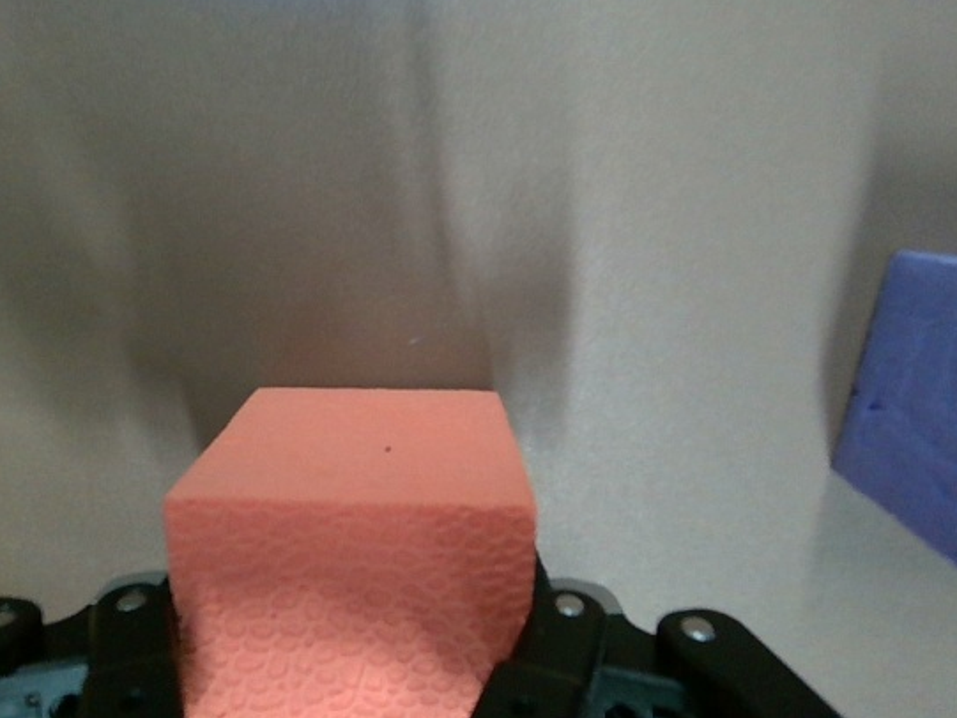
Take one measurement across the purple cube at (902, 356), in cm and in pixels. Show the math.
Actual size ≈ 6.2 cm
Edges: (902, 252), (902, 524)
Size in the image = 524 - 252 = 272 px
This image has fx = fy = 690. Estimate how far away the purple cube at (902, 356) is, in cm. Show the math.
Distance from the camera = focal length · actual size / size in the image = 690 · 6.2 / 272 = 15.7 cm
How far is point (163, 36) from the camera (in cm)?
14.6
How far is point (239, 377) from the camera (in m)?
0.166
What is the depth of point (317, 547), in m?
0.110
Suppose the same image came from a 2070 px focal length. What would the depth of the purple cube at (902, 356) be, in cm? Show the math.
Distance from the camera = focal length · actual size / size in the image = 2070 · 6.2 / 272 = 47.2 cm
